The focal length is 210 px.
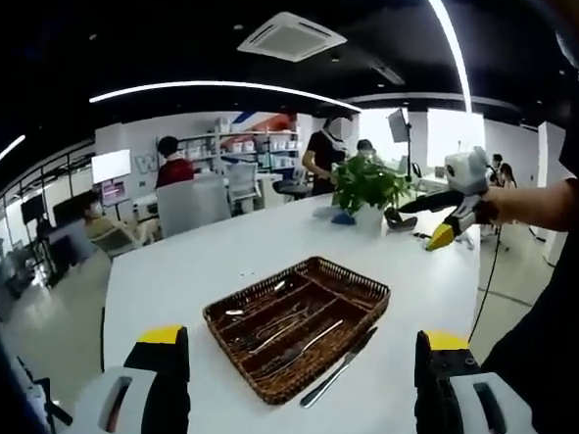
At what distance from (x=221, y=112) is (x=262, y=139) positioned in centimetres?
207.6

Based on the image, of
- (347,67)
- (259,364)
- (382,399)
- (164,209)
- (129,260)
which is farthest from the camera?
(347,67)

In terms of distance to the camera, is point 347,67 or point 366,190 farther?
point 347,67

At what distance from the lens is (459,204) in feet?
0.801

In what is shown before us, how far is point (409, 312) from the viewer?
0.381 meters

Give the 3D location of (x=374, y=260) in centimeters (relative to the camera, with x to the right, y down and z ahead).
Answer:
(27.9, 14.0, 62.5)

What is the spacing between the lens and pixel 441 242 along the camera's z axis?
0.231 metres

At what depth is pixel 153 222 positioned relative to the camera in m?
2.047

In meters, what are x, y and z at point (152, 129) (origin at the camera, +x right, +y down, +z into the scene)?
(-3.608, -2.328, 4.173)

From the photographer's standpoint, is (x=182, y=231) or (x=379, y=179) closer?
(x=379, y=179)

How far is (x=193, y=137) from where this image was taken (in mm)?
4688

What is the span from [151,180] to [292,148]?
4158mm

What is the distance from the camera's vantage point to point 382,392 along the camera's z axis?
212 millimetres

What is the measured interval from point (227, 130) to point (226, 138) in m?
0.219

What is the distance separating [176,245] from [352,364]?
84.7 cm

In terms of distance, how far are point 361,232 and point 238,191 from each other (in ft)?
8.178

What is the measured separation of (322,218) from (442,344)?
100.3 centimetres

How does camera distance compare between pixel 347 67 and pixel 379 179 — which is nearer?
pixel 379 179

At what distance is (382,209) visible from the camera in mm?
844

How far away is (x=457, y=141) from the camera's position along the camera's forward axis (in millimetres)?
3193

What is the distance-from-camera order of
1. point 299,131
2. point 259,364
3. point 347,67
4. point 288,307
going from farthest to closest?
point 299,131
point 347,67
point 288,307
point 259,364

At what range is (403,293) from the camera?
0.448 metres

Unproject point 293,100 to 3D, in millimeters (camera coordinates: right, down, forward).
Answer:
(62, -3469, 5432)
